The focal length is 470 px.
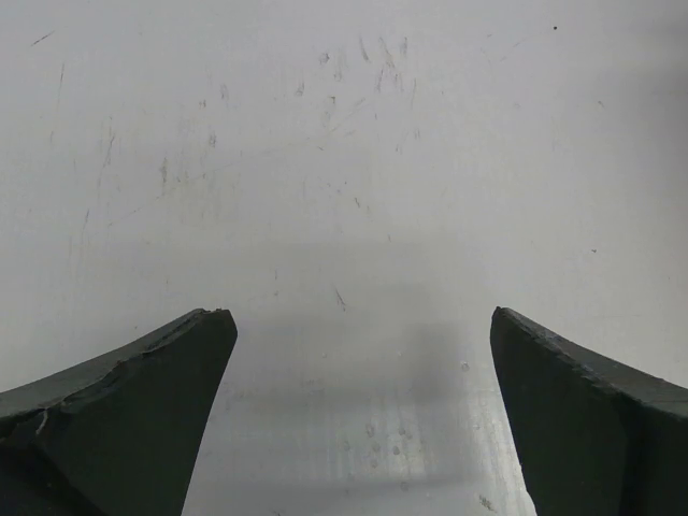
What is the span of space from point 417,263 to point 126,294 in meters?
0.118

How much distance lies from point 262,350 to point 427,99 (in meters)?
0.132

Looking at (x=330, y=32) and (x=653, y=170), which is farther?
(x=330, y=32)

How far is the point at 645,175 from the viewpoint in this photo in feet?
0.647

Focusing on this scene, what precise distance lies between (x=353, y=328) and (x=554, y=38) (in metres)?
0.171

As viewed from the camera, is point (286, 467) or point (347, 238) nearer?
point (286, 467)

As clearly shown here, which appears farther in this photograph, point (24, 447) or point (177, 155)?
point (177, 155)

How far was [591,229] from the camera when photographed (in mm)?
190

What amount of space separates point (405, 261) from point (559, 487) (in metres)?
0.105

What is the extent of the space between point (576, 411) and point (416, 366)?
89 millimetres

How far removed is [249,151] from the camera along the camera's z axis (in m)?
0.208

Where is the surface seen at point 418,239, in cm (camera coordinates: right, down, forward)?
(3.1, -0.8, 19.1)

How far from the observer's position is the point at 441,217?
19.4 centimetres

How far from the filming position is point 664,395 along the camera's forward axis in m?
0.077

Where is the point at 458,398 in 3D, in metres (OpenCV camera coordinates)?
(0.043, 0.053, 0.173)

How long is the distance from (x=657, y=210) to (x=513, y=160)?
6.4 cm

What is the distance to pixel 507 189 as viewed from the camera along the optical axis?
0.198 metres

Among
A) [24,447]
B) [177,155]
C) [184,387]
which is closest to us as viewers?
[24,447]

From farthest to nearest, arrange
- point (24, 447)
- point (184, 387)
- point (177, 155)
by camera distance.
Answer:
1. point (177, 155)
2. point (184, 387)
3. point (24, 447)

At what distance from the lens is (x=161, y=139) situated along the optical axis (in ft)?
0.693

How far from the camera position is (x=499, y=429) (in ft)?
0.556

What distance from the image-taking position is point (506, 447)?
6.61 inches

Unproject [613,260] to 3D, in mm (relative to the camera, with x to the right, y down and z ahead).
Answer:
(110, 1, 185)
